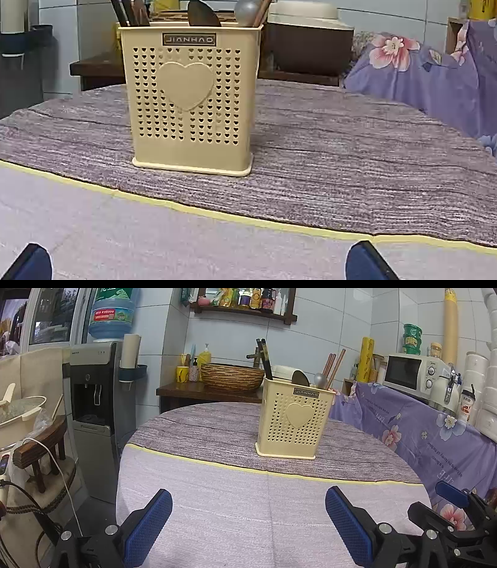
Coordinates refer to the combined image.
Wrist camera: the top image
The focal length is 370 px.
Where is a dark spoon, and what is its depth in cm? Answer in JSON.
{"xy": [203, 12], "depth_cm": 37.6}
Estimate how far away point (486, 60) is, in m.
0.843
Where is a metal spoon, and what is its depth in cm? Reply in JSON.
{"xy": [245, 10], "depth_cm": 37.4}
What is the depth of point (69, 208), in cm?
33.0
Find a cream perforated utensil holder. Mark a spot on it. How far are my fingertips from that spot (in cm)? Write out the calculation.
Where the fingertips would meet: pixel (201, 242), depth ~ 12.9 cm
Cream perforated utensil holder: pixel (191, 101), depth ~ 37.0 cm
Ahead = object depth - fingertip depth = 37.0 - 12.9 = 24.1 cm
Right of the fingertips ~ -0.8 cm
Down from the fingertips ~ -7.6 cm
Distance = sqrt(ahead**2 + right**2 + down**2) = sqrt(24.1**2 + (-0.8)**2 + (-7.6)**2) = 25.3 cm
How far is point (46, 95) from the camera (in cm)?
123.0
